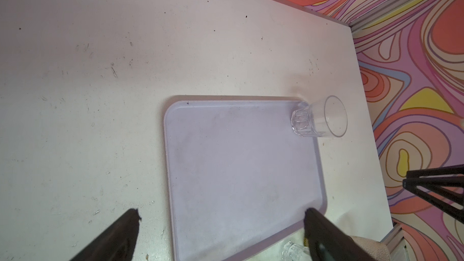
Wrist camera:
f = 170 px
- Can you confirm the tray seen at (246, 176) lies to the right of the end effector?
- Yep.
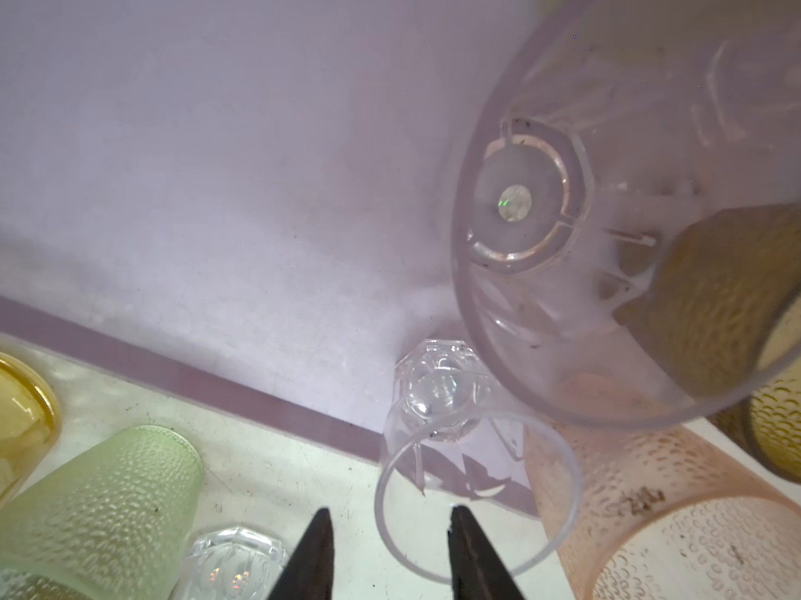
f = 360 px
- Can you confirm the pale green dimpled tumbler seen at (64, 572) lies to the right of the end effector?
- Nope.
